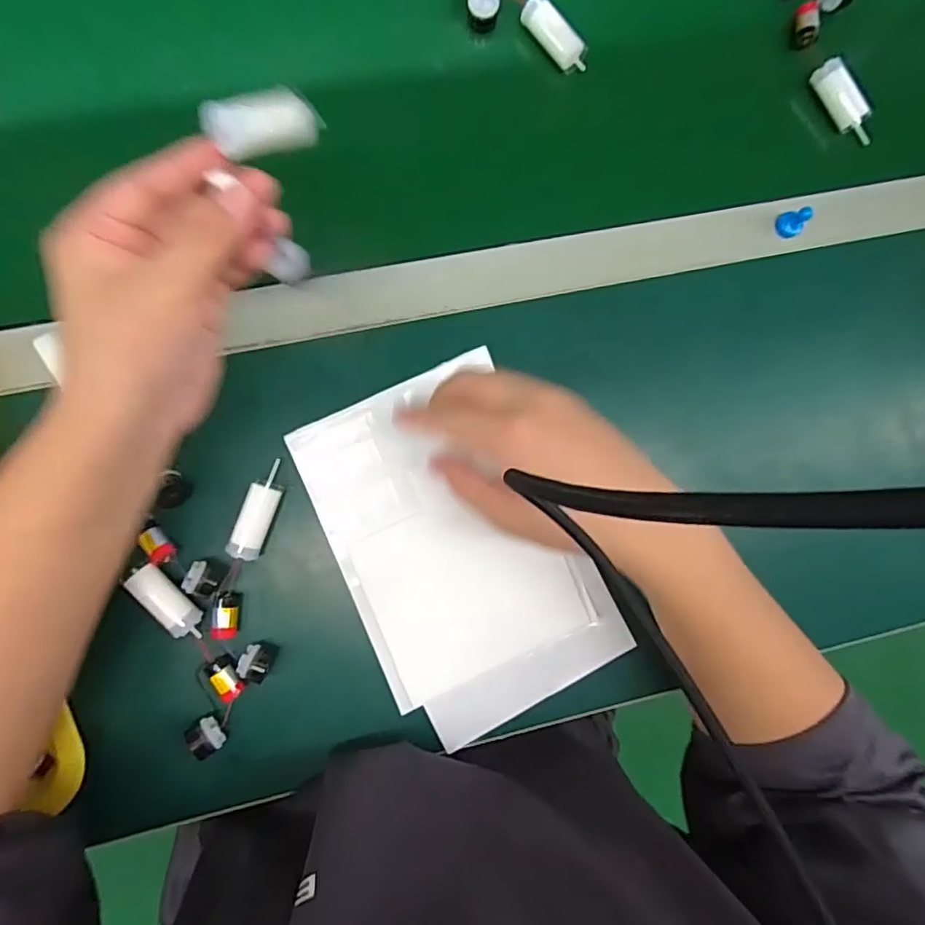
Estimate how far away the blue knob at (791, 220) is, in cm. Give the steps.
Edges: (774, 225), (814, 214)
True size ≈ 3.0 cm
Apparent size = √((814 - 774)² + (225 - 214)²) = 41 px
Focal length ≈ 550 px
Distance from the camera = focal length × true size / apparent size = 550 × 3.0 / 41 = 40.2 cm
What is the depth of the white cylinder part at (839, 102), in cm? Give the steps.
Edges: (822, 64), (870, 142)
True size ≈ 6.9 cm
Apparent size = √((870 - 822)² + (142 - 64)²) = 92 px
Distance from the camera = focal length × true size / apparent size = 550 × 6.9 / 92 = 41.2 cm
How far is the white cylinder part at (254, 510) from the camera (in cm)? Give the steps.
Edges: (279, 458), (240, 560)
True size ≈ 7.1 cm
Apparent size = √((279 - 240)² + (560 - 458)²) = 109 px
Distance from the camera = focal length × true size / apparent size = 550 × 7.1 / 109 = 35.8 cm
